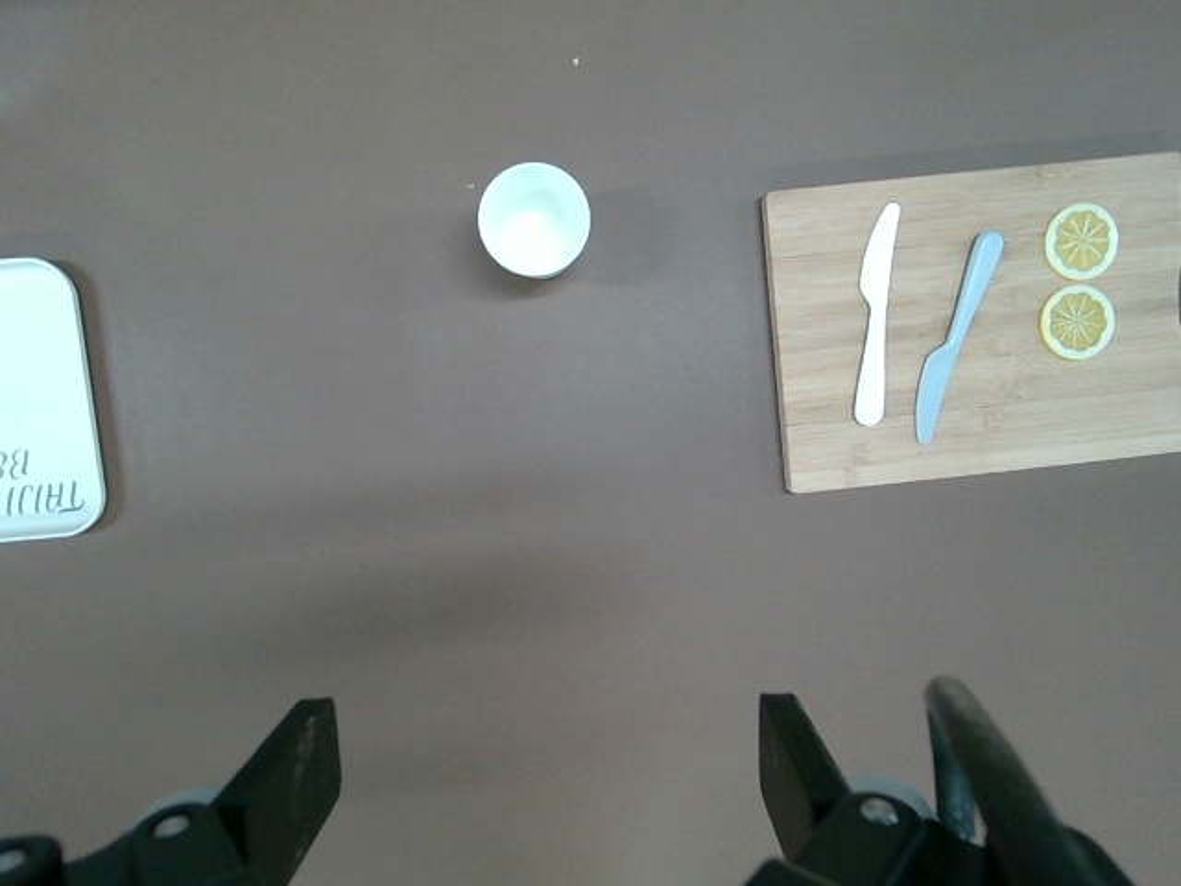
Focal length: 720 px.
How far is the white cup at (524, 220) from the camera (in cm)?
51.2
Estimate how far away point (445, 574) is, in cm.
58.5
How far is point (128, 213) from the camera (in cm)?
55.8
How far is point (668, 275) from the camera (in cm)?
56.9
